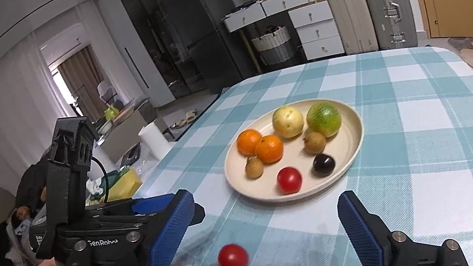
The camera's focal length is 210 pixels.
Is the dark round fruit at [323, 162] narrow enough for fingers limited to a 4 centimeters opening? True or false? Answer: true
If a person carried the red fruit at [232, 256] to the small brown fruit at [315, 141], would they be moving it farther from the camera or closer to the camera? Answer: farther
From the viewpoint of the camera, is the small brown fruit at [315, 141] to the right or left of the red fruit at [232, 256]? Answer: right
